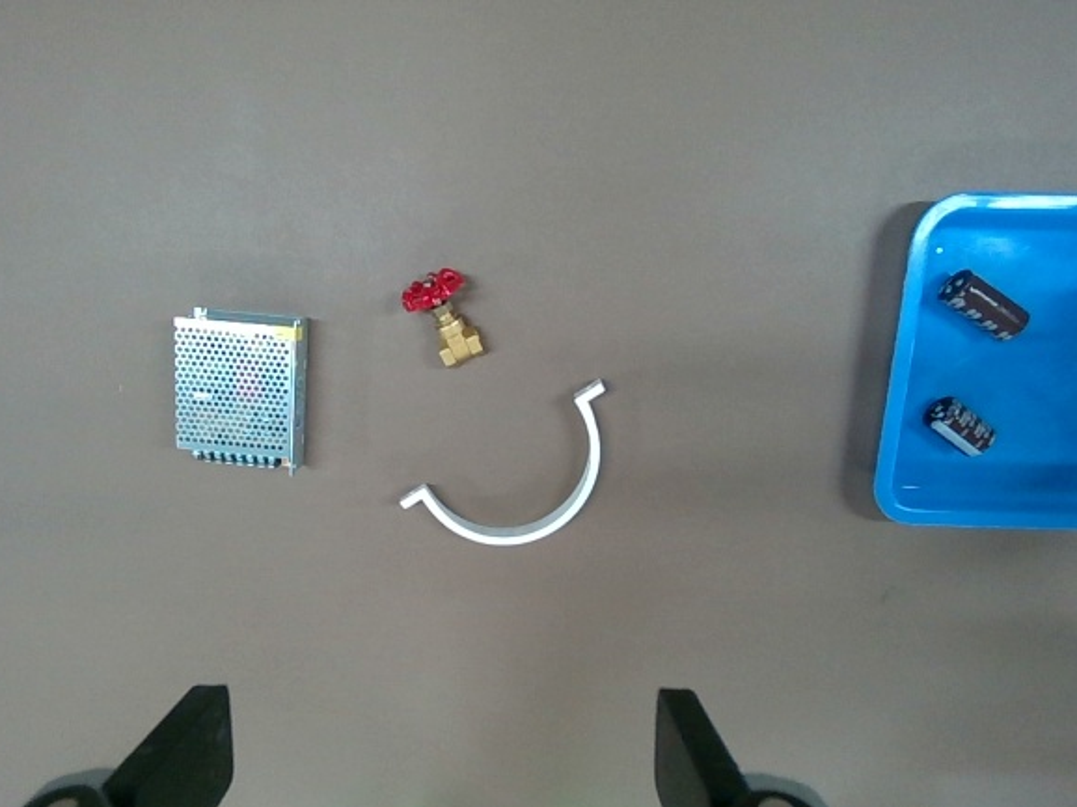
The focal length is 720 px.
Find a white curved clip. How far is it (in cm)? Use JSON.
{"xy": [492, 535], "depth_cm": 62.9}
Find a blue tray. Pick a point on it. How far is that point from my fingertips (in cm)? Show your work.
Where the fingertips would meet: at (443, 728), depth: about 16.4 cm
Blue tray: at (1018, 241), depth: about 57.4 cm
Ahead = object depth - fingertip depth = 57.4 - 16.4 = 41.0 cm
Right of the fingertips: about 43.5 cm
Down from the fingertips: about -23.4 cm
Distance = sqrt(ahead^2 + right^2 + down^2) = sqrt(41.0^2 + 43.5^2 + (-23.4)^2) = 64.2 cm
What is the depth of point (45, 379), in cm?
63.1
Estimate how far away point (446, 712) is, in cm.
69.6
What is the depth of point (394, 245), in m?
0.594
